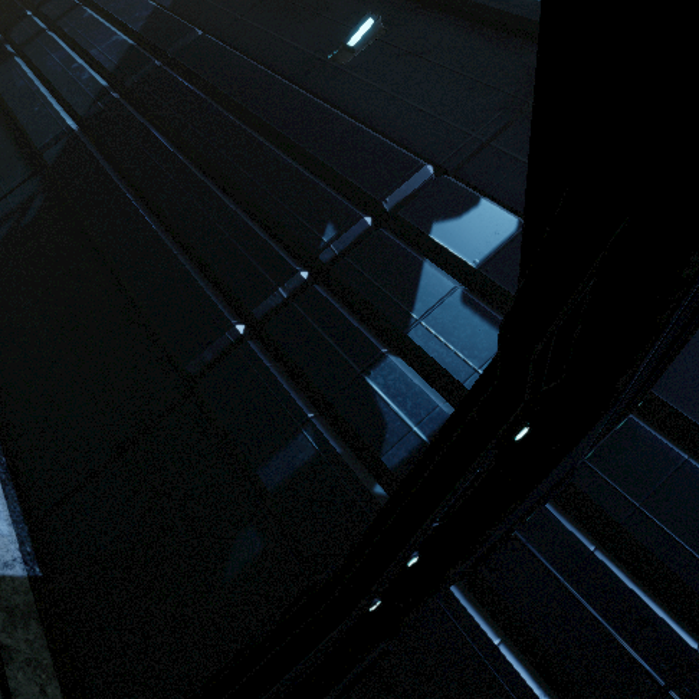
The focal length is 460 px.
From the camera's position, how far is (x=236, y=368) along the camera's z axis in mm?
4704

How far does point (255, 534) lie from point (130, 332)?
3.06m

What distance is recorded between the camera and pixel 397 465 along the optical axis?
3.82 meters

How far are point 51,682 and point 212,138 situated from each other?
652 centimetres

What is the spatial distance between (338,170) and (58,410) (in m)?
4.41

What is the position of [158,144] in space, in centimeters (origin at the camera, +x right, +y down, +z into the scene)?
(-289, -309, 698)

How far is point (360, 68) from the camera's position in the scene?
682 cm

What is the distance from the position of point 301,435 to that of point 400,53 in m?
5.75

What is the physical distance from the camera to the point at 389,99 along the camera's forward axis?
632 centimetres

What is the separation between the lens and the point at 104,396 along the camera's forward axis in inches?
208

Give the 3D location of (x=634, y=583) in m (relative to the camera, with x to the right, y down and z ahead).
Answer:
(1.91, 1.57, 3.08)

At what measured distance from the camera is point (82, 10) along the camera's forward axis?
33.5 feet

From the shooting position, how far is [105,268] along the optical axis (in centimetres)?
634

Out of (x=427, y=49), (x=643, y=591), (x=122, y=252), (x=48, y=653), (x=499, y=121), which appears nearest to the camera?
(x=643, y=591)

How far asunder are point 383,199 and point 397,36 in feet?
11.2

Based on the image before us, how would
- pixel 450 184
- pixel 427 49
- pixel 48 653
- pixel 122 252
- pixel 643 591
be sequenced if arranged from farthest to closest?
pixel 427 49 → pixel 122 252 → pixel 450 184 → pixel 48 653 → pixel 643 591

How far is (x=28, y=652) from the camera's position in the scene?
376cm

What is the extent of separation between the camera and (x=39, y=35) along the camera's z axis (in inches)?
405

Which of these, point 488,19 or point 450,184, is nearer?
point 450,184

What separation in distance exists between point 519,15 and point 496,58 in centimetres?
58

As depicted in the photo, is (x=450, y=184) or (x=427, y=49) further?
(x=427, y=49)

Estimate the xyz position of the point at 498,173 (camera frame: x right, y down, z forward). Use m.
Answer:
(1.66, -1.97, 5.22)

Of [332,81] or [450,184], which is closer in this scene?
[450,184]
